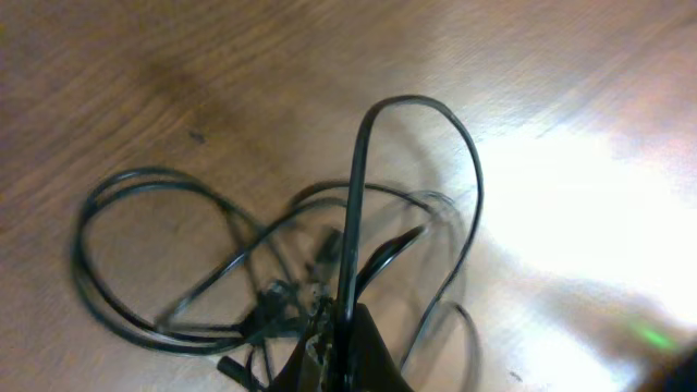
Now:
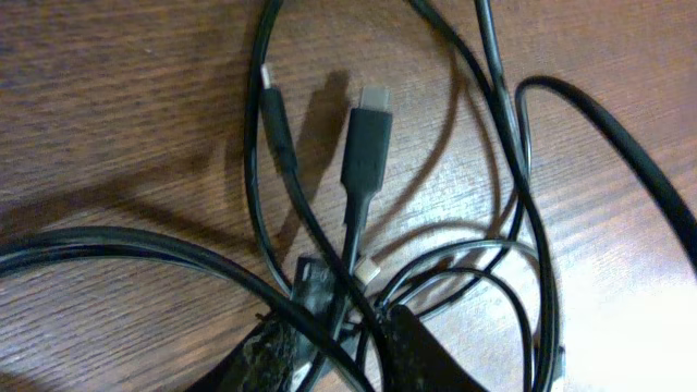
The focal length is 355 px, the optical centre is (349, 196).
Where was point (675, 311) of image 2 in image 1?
[628, 207]
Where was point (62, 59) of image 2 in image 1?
[191, 224]
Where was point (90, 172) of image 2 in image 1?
[215, 261]
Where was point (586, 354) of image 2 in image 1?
[548, 261]
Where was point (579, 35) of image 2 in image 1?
[435, 83]
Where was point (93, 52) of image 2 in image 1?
[200, 217]
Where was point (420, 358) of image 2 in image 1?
on the gripper
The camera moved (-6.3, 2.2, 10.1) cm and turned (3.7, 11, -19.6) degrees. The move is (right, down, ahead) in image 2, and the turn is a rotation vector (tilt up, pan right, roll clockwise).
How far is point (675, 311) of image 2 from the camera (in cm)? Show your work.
Same point in image 1: (628, 207)
Lens distortion: small
With the camera's turn undone = (628, 207) rotated by (-3.7, -11, 19.6) degrees = (514, 300)
Disparity in x = 514 − 675 = -161 px
Pixels from centre = 514 − 349 = 165 px
Depth = (focal length × move right − pixels from centre × move ahead) / disparity = (355 × (-6.3) − 165 × 10.1) / (-161) = (-2236.5 − 1666.5) / (-161) = -3903 / (-161) = 24.2 cm
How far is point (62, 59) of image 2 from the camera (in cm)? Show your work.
Same point in image 1: (191, 224)
Lens distortion: small
With the camera's turn undone = (191, 224) rotated by (-3.7, -11, 19.6) degrees = (97, 178)
Disparity in y = 178 − 59 = 119 px
Pixels from centre = 178 − 196 = -18 px
Depth = (focal length × move down − pixels from centre × move ahead) / disparity = (355 × 2.2 − (-18) × 10.1) / 119 = (781 − (-181.8)) / 119 = 962.8 / 119 = 8.1 cm
